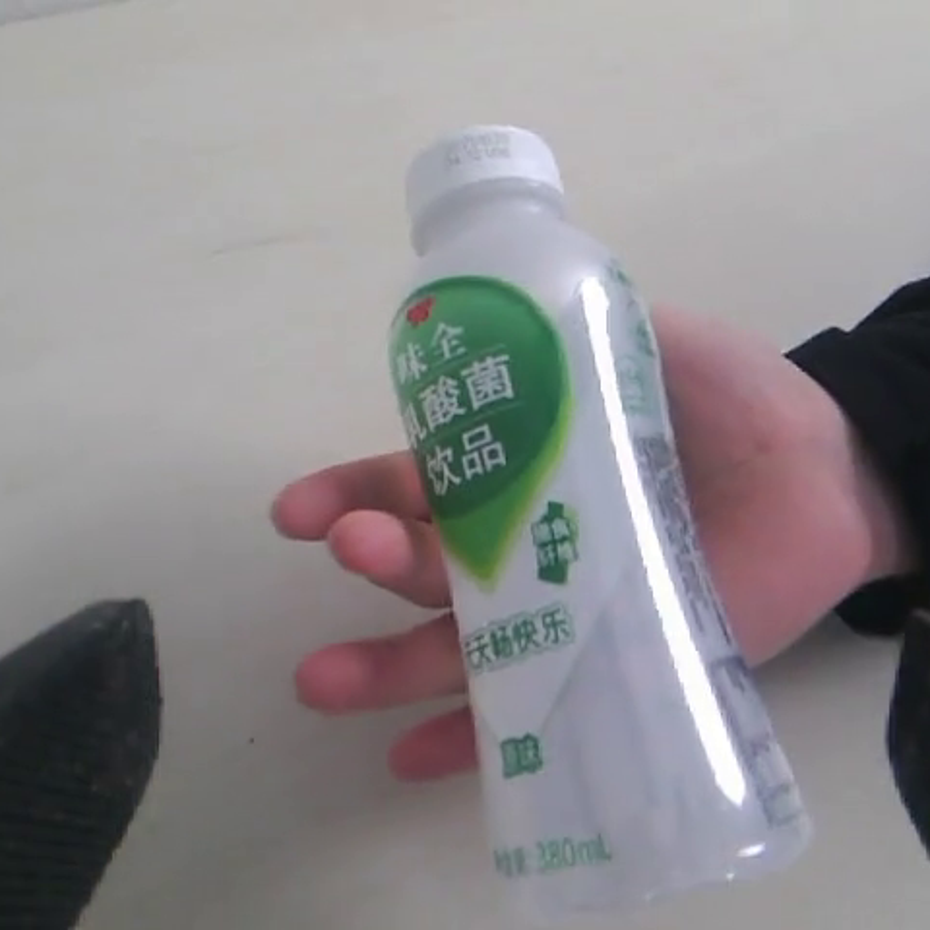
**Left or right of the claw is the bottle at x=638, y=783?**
The lateral correction needed for the bottle at x=638, y=783 is to the right.

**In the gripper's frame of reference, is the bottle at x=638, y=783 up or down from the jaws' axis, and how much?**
The TCP, moving up or down in the gripper's frame to center on the bottle at x=638, y=783, needs to go 1.6 inches down.

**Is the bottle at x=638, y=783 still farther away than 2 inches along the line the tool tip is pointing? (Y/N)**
N

